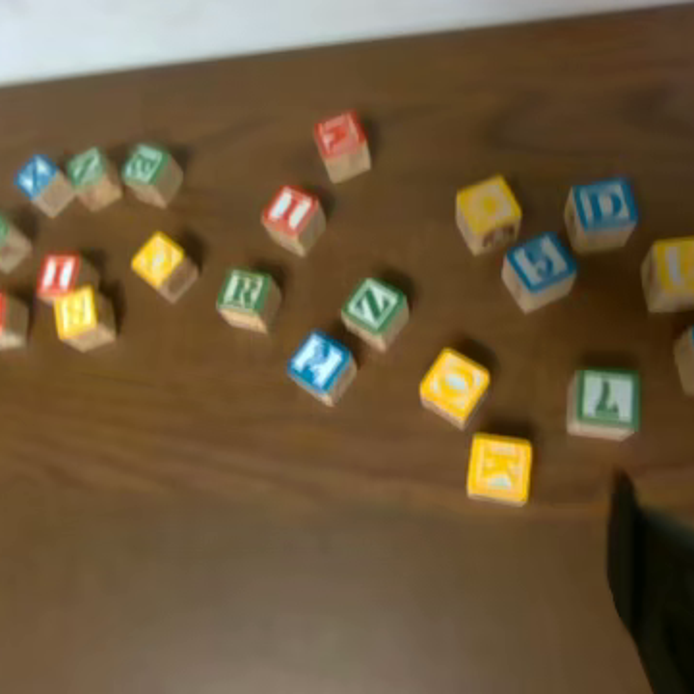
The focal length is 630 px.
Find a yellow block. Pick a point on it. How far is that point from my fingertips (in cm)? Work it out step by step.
Where the fingertips would meet: pixel (272, 573), depth ~ 9.5 cm
Yellow block: pixel (500, 465), depth ~ 33.2 cm
Ahead = object depth - fingertip depth = 33.2 - 9.5 = 23.7 cm
Right of the fingertips ~ 12.1 cm
Down from the fingertips ~ 3.0 cm
Straight-line distance = sqrt(ahead**2 + right**2 + down**2) = sqrt(23.7**2 + 12.1**2 + 3.0**2) = 26.8 cm
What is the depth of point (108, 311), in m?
0.452
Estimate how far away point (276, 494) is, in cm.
38.9
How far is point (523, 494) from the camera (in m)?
0.323
